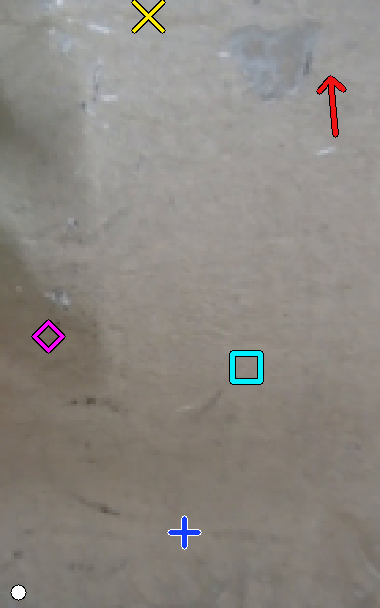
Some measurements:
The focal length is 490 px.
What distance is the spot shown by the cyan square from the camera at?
4.4 inches.
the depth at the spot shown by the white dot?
4.1 inches.
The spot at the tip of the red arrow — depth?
4.7 inches.
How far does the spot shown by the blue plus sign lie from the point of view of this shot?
4.2 inches.
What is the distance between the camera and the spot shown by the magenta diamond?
4.3 inches.
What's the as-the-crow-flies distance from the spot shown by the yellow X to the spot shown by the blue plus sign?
4.5 inches.
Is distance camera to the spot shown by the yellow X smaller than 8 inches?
Yes.
